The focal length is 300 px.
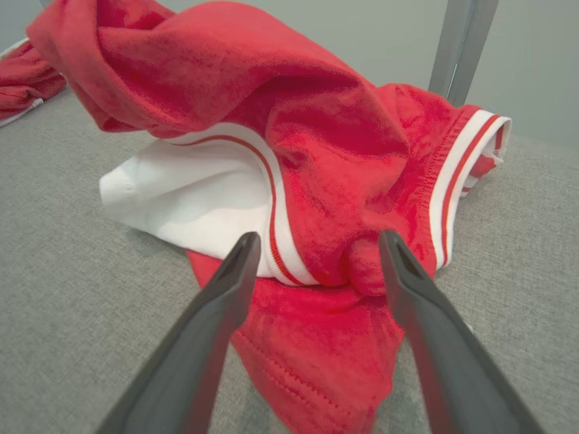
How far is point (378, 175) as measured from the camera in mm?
135

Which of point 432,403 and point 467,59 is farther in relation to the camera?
point 467,59

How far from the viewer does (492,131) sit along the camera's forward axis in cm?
15.7

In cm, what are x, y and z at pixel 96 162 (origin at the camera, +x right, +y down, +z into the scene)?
(-15.8, -4.5, 25.1)

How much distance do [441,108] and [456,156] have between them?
0.107 ft

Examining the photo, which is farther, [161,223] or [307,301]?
[161,223]

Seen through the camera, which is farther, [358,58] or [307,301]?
[358,58]

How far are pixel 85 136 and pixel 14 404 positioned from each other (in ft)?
0.754

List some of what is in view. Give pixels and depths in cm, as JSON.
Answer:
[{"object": "striped hem", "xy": [452, 181], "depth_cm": 15.3}]

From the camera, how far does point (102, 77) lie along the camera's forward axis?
0.353 feet

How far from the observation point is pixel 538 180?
0.197 meters

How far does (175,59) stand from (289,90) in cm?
4.6

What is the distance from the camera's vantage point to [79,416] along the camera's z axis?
126 millimetres

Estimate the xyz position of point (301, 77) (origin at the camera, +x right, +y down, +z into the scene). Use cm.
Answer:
(0.5, -5.8, 12.4)

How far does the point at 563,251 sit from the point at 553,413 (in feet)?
0.299

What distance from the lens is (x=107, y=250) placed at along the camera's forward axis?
18.3 centimetres

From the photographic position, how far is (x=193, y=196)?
0.160 metres

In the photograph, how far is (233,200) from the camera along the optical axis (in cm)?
15.5
